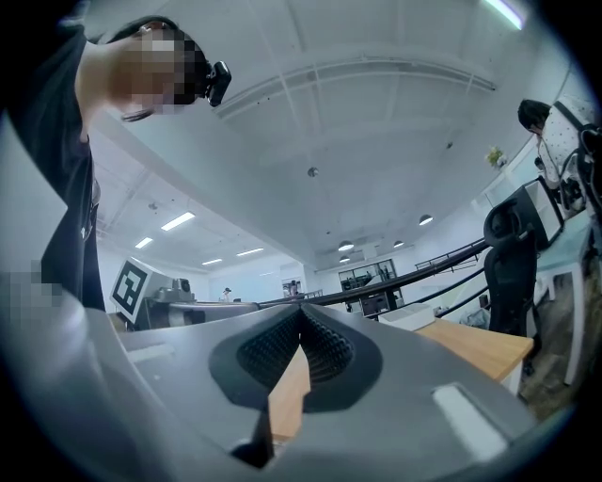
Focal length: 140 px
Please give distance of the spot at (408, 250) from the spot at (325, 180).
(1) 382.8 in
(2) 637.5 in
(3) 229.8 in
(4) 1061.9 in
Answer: (3) 229.8 in
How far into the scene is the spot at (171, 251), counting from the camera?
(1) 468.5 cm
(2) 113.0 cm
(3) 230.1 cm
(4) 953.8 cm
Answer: (1) 468.5 cm
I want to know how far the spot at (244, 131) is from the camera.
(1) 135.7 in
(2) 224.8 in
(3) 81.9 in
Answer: (3) 81.9 in
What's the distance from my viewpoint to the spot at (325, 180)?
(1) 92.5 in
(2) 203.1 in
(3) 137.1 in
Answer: (3) 137.1 in
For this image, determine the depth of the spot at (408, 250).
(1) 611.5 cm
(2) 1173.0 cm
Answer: (1) 611.5 cm
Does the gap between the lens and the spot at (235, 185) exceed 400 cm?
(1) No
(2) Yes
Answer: (1) No
